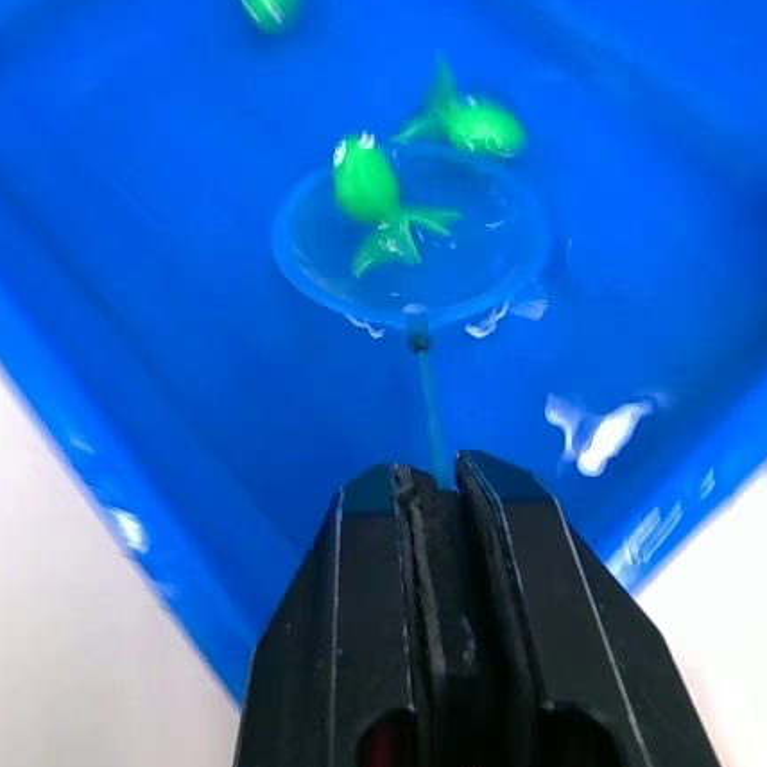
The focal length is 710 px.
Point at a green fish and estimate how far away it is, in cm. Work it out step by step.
Location: (473, 124)
Edge pixels: (430, 106), (514, 153)
Span in the image = sqrt((514 - 430)^2 + (153 - 106)^2) = 96 px
Real span: about 2.9 cm
Distance = focal length * real span / span in the image = 710 * 2.9 / 96 = 21.4 cm
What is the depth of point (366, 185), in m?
0.171
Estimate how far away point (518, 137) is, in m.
0.204
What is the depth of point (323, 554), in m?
0.068
